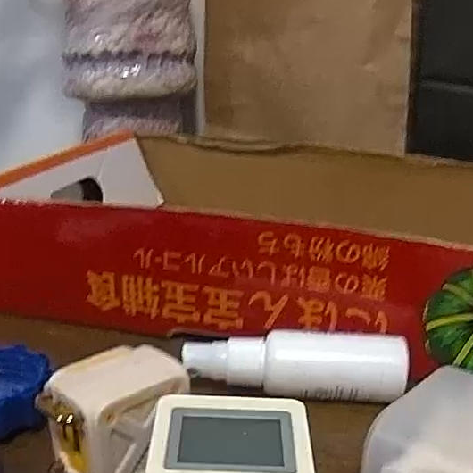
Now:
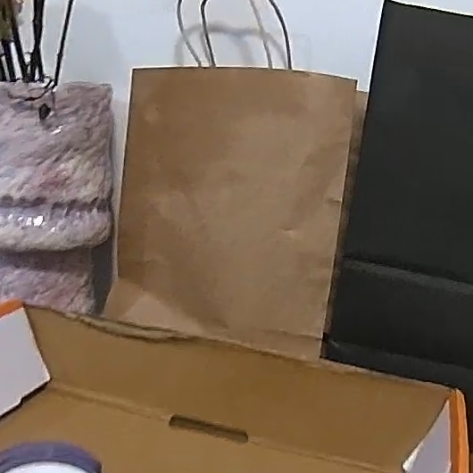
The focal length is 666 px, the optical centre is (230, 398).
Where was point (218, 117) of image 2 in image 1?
out of view
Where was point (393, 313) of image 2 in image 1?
[468, 125]
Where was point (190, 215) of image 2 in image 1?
[274, 59]
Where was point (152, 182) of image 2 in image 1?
[234, 35]
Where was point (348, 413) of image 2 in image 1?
[443, 201]
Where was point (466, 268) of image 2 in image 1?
out of view
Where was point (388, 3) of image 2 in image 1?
out of view
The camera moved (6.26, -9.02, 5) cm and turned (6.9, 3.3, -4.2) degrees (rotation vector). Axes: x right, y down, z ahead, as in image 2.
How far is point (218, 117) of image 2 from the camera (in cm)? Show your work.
Match in image 1: out of view, so can't triangulate
Estimated depth ≈ 52.4 cm
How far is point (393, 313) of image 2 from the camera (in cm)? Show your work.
Match in image 1: (468, 125)
Lens distortion: too large to triangulate
Estimated depth ≈ 48.4 cm
